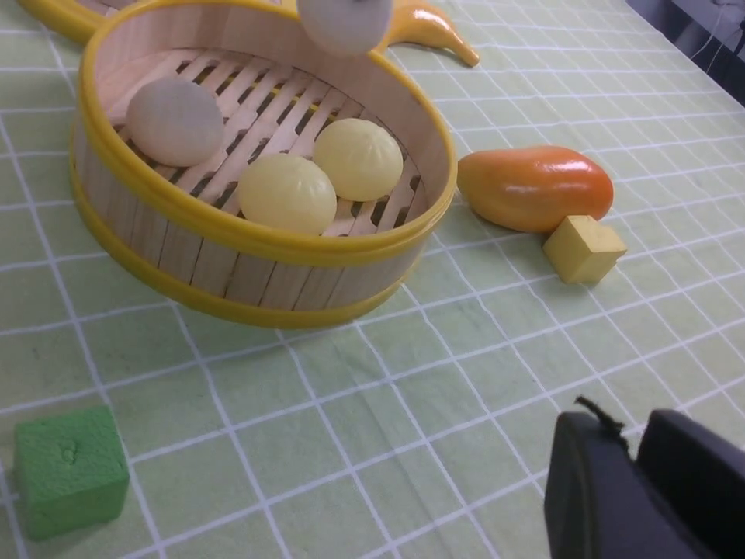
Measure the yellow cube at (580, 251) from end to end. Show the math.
Physical size ≈ 4.9 cm
Opposite edges: (558, 274), (606, 225)
Size in the image = √((606 − 558)² + (274 − 225)²) = 69 px
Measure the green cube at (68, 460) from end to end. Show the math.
Physical size ≈ 4.5 cm
Opposite edges: (58, 416), (83, 527)
Size in the image = √((83 − 58)² + (527 − 416)²) = 114 px
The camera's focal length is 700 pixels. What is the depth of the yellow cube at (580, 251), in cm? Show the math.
Distance = focal length × physical size / size in the image = 700 × 4.9 / 69 = 49.7 cm
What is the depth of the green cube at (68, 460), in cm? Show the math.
Distance = focal length × physical size / size in the image = 700 × 4.5 / 114 = 27.6 cm
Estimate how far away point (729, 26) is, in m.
1.049
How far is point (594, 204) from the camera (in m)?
0.508
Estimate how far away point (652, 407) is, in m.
0.458
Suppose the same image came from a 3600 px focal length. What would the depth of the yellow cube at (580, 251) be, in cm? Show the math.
Distance = focal length × physical size / size in the image = 3600 × 4.9 / 69 = 255.7 cm
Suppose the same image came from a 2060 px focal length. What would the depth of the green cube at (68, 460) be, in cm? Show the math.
Distance = focal length × physical size / size in the image = 2060 × 4.5 / 114 = 81.3 cm
